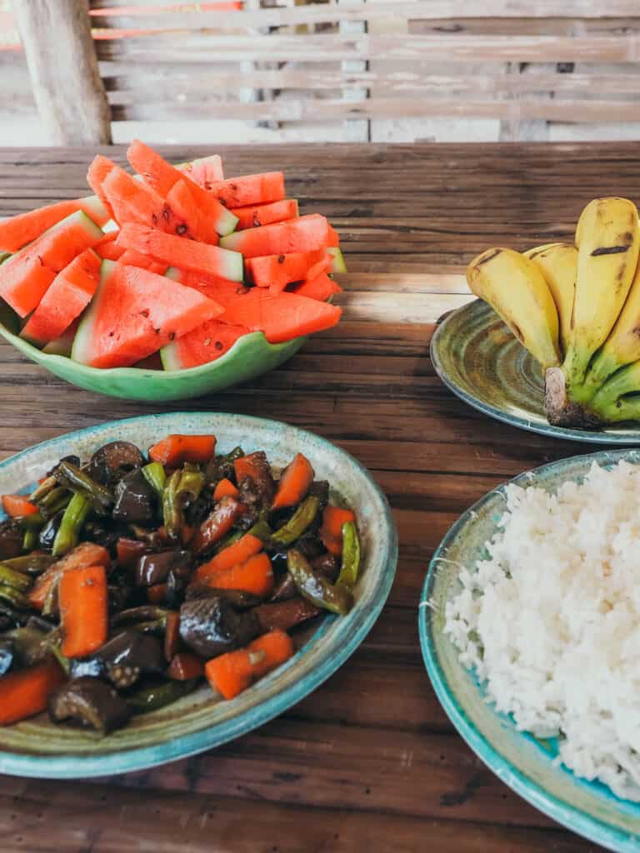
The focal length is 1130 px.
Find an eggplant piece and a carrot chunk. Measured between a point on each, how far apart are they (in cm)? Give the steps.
Eggplant piece: pixel (89, 705), depth ≈ 56.9 cm
Carrot chunk: pixel (83, 610), depth ≈ 61.3 cm
Offset in the image plane ≈ 4.3 cm
Depth offset = 61.3 - 56.9 = 4.4 cm
Distance = √(offset in the image plane² + depth offset²) = √(4.3² + 4.4²) = 6.2 cm
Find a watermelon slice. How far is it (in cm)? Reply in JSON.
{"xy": [137, 316], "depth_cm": 82.1}
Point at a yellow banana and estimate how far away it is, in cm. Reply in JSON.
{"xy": [518, 299], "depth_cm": 83.4}
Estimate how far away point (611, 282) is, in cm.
78.7
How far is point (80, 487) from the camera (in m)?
0.718
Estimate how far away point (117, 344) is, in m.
0.818
